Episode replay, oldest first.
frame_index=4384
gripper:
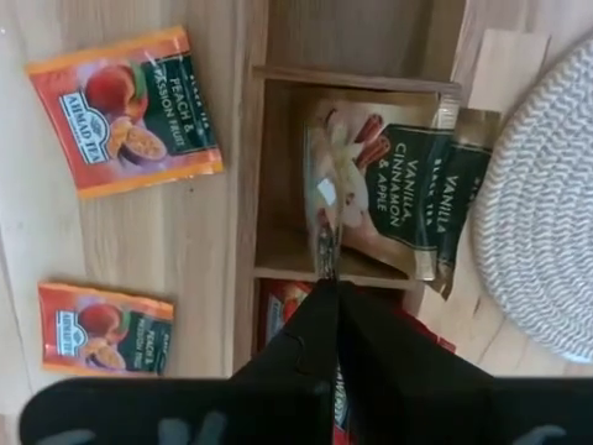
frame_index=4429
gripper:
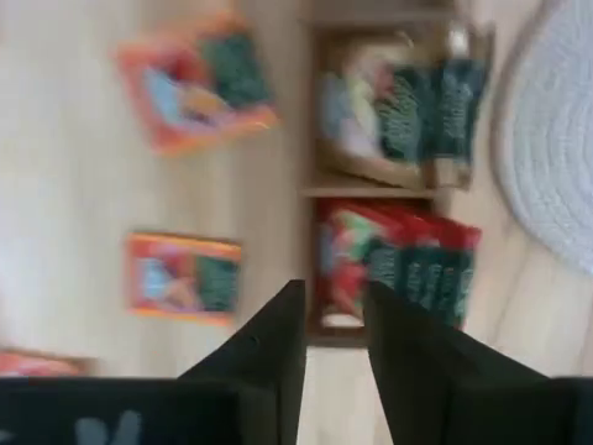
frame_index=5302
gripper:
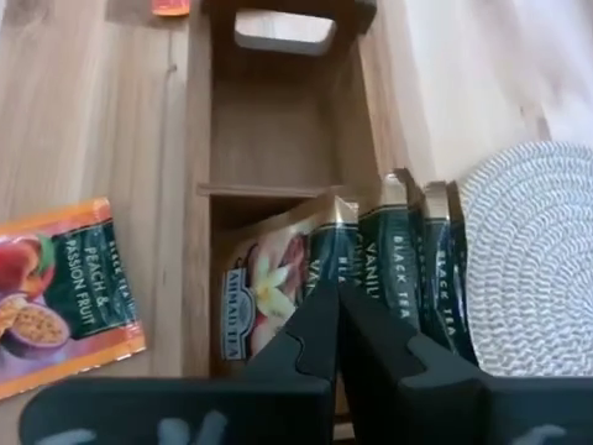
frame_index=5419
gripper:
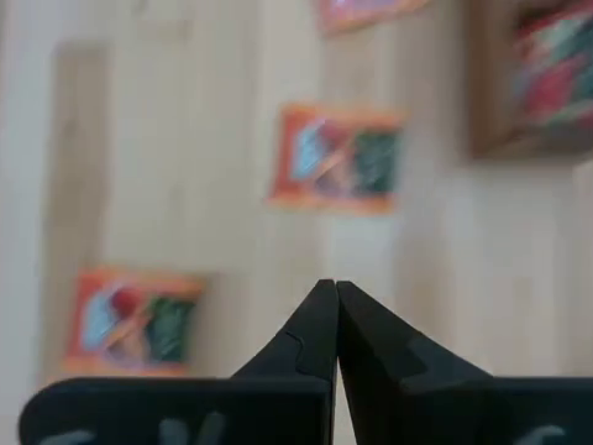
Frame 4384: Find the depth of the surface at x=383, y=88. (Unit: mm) 139mm.
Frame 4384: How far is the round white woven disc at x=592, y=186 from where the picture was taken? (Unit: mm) 188mm.
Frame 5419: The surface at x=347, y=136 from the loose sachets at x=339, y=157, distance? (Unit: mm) 15mm.
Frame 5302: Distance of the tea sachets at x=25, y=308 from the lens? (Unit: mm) 146mm.
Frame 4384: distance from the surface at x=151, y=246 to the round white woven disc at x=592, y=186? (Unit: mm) 221mm.
